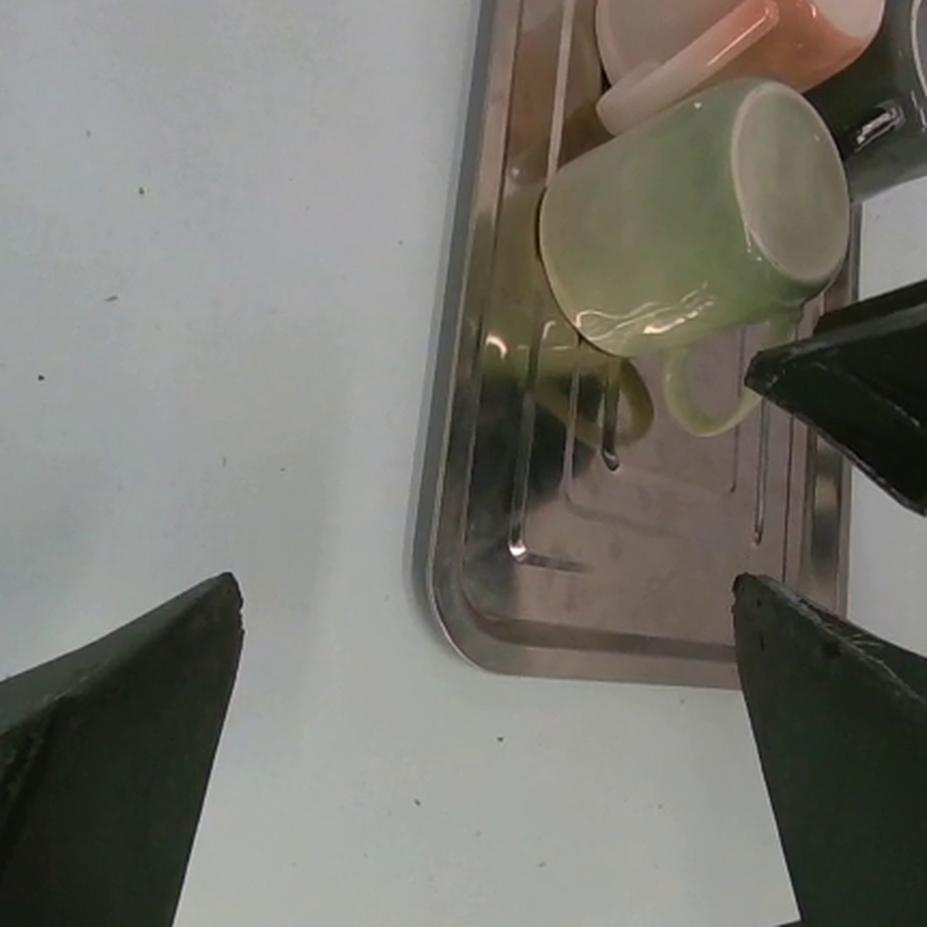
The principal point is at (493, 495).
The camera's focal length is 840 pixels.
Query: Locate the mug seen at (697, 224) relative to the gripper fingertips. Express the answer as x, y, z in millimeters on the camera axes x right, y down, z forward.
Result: (71, -109, 134)
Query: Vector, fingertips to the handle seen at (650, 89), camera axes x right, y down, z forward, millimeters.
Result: (64, -177, 179)
